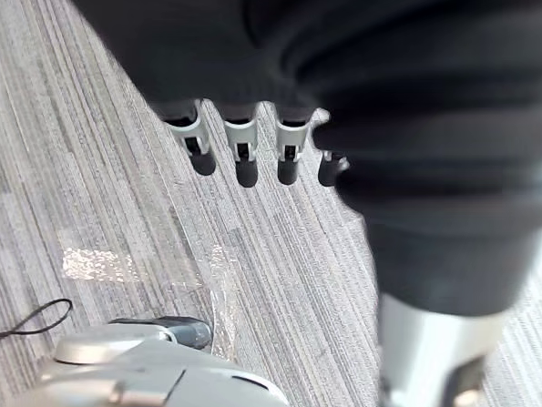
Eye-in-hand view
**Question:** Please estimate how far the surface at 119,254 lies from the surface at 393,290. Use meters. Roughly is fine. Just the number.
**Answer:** 0.60

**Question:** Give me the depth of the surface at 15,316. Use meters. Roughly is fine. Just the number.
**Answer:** 0.53

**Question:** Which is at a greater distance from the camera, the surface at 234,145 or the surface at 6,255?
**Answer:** surface at 6,255

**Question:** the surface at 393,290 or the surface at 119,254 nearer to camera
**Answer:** surface at 393,290

